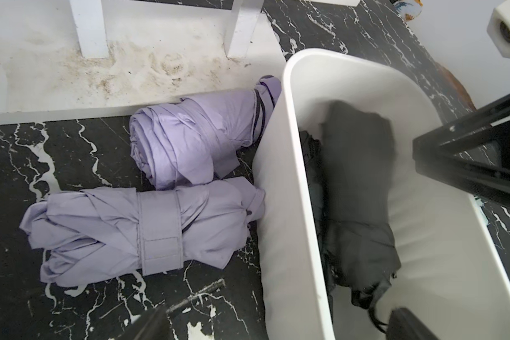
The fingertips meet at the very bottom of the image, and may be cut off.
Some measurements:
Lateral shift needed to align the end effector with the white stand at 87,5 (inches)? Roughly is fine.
7 inches to the left
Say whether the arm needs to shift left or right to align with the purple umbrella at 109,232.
left
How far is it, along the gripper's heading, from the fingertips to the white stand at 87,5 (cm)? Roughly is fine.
22 centimeters
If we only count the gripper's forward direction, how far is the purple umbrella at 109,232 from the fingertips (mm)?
91 millimeters
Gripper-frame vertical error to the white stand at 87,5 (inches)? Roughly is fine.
4 inches up
